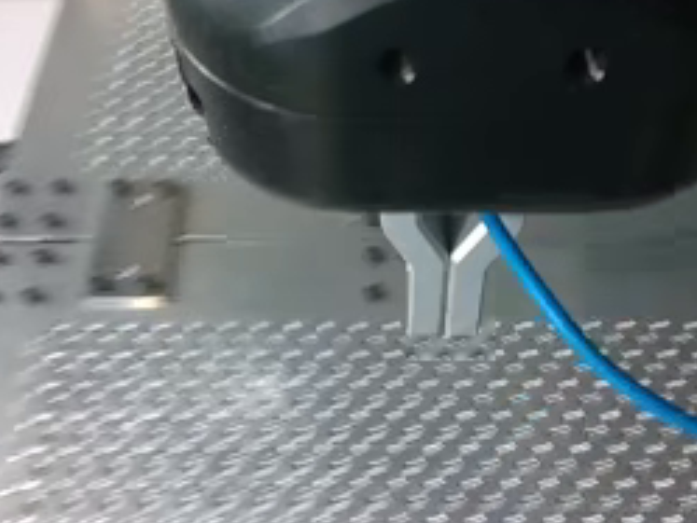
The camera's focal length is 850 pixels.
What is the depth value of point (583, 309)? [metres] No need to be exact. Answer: Looks like 0.51 m.
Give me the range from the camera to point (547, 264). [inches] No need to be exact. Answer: Its depth is about 21 in.
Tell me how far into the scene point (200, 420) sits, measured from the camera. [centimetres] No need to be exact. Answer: Somewhere near 48 cm.
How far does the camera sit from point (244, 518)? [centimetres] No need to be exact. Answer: The camera is 44 cm from point (244, 518).
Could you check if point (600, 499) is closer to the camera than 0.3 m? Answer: nope
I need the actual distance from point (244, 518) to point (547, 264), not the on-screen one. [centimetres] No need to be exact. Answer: Somewhere around 24 cm.
